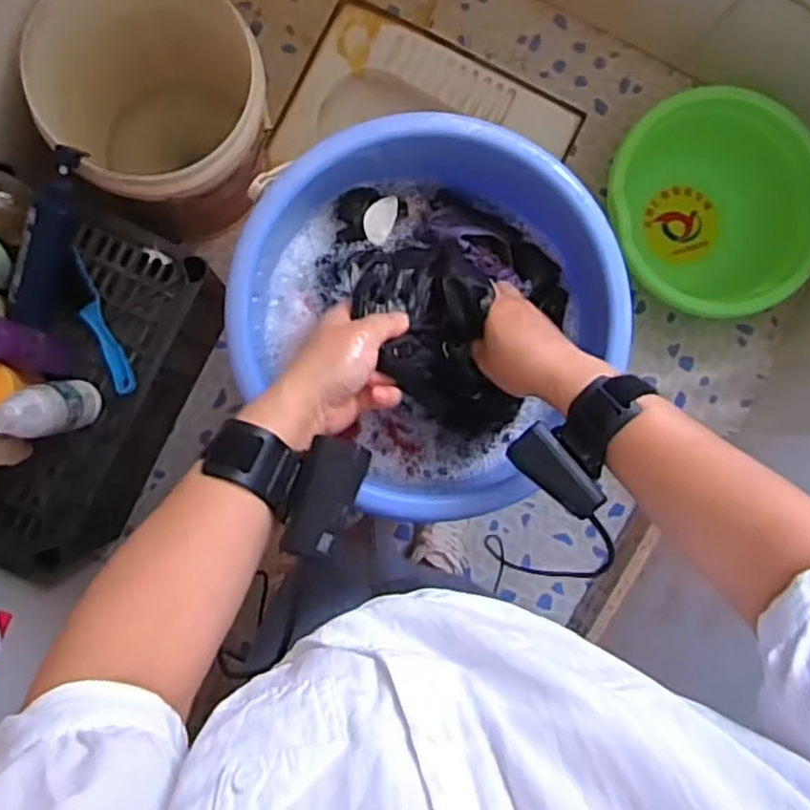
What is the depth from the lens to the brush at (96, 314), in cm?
102.4
